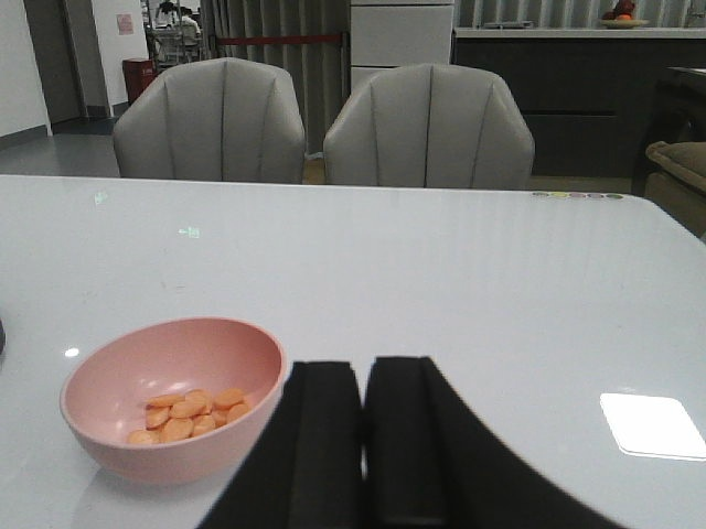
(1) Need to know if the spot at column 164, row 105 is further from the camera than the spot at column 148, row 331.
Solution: yes
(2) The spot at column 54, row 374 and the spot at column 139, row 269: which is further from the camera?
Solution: the spot at column 139, row 269
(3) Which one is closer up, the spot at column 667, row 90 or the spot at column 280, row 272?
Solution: the spot at column 280, row 272
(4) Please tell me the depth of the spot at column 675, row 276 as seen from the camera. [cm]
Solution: 60.4 cm
